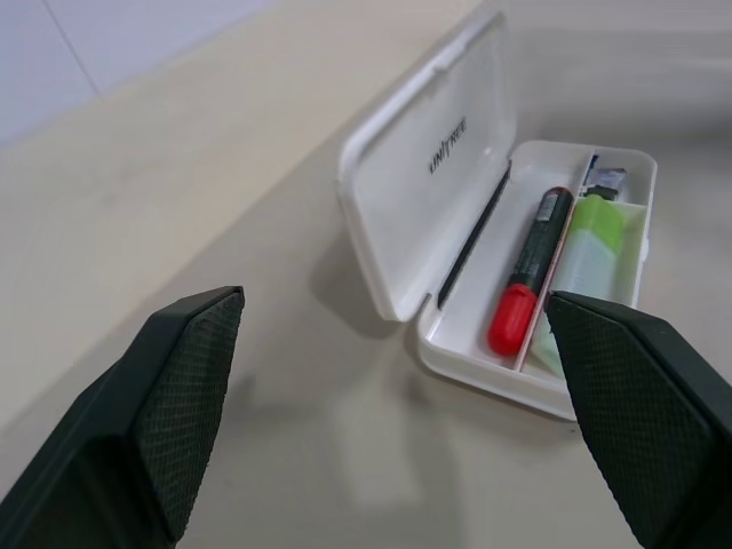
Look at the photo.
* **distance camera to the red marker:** 0.195 m
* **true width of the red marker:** 0.014 m
